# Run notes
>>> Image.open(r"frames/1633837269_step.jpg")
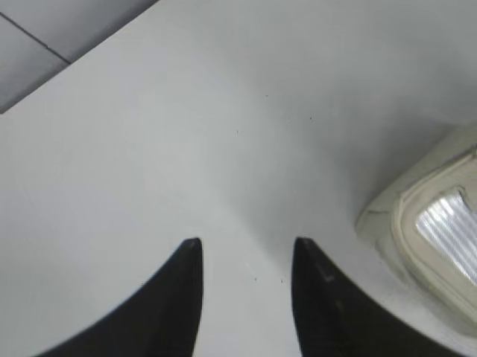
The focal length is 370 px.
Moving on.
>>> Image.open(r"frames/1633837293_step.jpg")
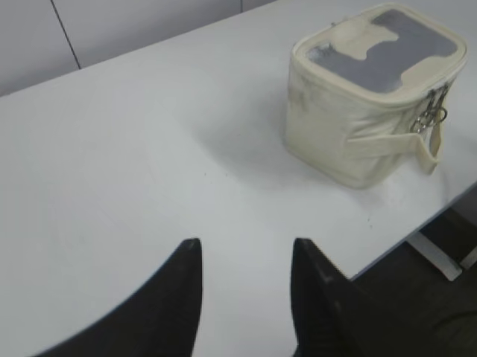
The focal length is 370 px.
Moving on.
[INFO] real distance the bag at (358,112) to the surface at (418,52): 11.3cm
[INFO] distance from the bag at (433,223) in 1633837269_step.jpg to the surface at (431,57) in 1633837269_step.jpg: 23.4cm
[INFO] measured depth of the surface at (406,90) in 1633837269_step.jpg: 41.0cm
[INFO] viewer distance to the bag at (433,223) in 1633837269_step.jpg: 26.0cm
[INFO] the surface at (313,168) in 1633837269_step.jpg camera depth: 41.1cm
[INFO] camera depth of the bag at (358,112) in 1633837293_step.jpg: 36.7cm
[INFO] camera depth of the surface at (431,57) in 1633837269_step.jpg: 41.2cm
